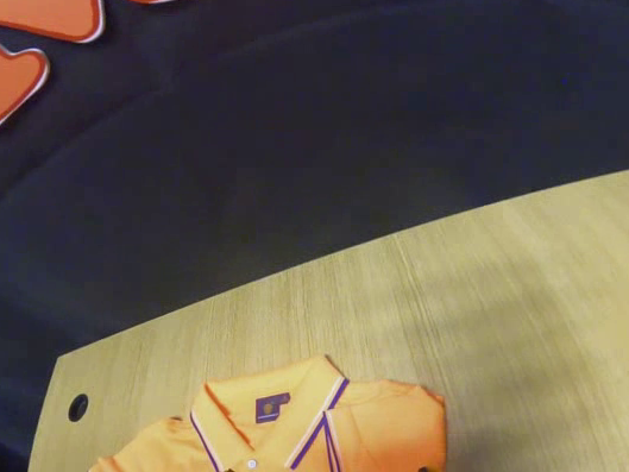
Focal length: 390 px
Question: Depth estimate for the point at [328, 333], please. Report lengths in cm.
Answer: around 38 cm

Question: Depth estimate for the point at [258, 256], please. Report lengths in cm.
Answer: around 47 cm

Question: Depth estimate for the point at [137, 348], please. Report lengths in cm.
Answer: around 49 cm

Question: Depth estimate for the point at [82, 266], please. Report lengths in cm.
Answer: around 44 cm

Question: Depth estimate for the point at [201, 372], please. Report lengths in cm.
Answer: around 40 cm

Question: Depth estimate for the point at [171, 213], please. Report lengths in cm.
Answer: around 40 cm

